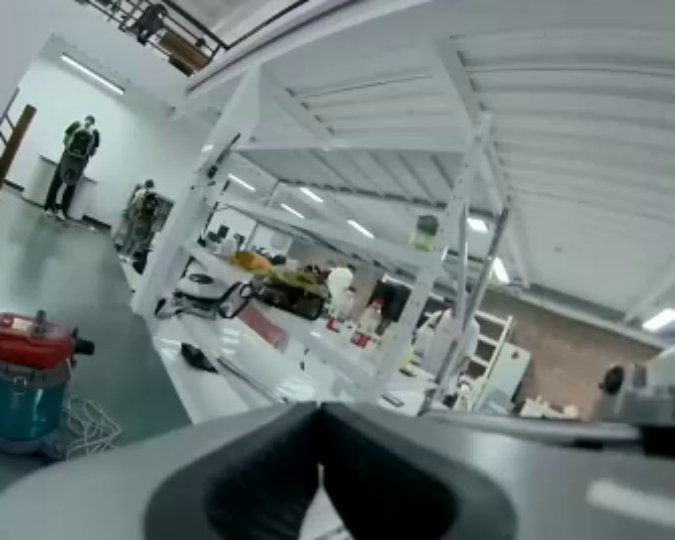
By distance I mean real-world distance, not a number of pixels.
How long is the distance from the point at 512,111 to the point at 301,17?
1749mm

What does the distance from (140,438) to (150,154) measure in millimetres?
5373

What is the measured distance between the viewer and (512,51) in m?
1.48

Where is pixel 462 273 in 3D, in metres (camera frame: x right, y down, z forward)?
(0.481, 0.015, 1.137)

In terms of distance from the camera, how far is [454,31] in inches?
50.22

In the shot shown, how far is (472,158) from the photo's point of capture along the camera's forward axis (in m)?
0.96

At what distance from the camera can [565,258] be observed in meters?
4.10

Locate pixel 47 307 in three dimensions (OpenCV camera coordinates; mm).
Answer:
(-1849, 272, 1470)

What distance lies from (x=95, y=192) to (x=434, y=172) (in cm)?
558.3

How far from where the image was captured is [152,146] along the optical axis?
4.75 meters

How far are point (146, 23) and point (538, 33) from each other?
207.53 inches

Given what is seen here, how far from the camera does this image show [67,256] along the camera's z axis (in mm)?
2419

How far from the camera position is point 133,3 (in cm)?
309.4

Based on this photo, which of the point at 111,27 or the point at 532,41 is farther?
the point at 111,27

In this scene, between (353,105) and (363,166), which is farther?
(353,105)

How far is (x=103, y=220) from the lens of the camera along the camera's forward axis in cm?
451.9

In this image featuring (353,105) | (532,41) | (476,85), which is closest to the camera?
(532,41)

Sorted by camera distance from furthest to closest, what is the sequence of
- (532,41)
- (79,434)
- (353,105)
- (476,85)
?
(353,105)
(476,85)
(532,41)
(79,434)

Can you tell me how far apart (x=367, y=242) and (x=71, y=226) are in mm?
4685

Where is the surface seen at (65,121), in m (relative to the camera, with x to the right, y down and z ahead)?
(-4.423, -2.385, 3.532)

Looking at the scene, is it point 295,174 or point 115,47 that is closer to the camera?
point 295,174

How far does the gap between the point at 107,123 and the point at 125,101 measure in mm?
514

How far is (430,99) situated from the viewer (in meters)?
2.24
